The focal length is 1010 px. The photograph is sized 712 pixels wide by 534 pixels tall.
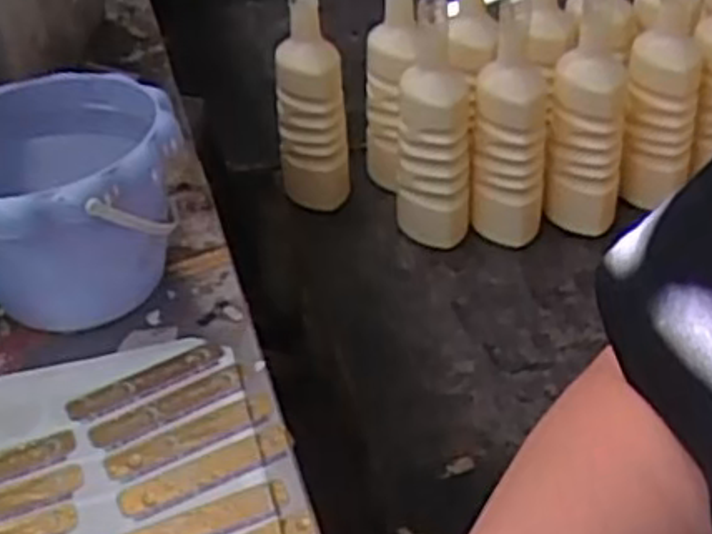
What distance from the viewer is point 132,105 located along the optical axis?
0.62m

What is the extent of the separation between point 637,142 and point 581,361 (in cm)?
27.2

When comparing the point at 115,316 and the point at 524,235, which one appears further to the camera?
the point at 524,235

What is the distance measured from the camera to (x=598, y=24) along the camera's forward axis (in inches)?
41.44

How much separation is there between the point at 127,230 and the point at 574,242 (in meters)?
0.65

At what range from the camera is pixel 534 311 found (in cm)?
100.0

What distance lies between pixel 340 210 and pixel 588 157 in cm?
29.7

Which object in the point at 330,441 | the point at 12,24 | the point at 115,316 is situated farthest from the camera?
the point at 330,441

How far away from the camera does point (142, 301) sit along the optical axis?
0.62 meters

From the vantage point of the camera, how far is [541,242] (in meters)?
1.09

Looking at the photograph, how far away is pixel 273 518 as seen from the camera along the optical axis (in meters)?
0.48

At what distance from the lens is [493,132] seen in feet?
3.40

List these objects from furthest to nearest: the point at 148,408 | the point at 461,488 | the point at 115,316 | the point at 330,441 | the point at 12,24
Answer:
1. the point at 330,441
2. the point at 461,488
3. the point at 12,24
4. the point at 115,316
5. the point at 148,408

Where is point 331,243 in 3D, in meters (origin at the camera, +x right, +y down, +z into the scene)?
(-0.029, -0.028, 1.221)

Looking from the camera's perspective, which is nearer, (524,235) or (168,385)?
(168,385)

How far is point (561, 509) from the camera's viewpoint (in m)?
0.34

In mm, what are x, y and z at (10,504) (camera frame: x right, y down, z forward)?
(-174, 120, 503)

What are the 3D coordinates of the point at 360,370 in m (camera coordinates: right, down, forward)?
(0.004, 0.096, 0.940)

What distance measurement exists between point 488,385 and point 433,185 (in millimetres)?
248

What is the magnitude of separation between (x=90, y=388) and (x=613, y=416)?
1.032 feet

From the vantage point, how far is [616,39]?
3.680 ft

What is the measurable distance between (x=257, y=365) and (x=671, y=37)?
2.274 ft

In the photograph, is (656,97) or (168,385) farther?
(656,97)
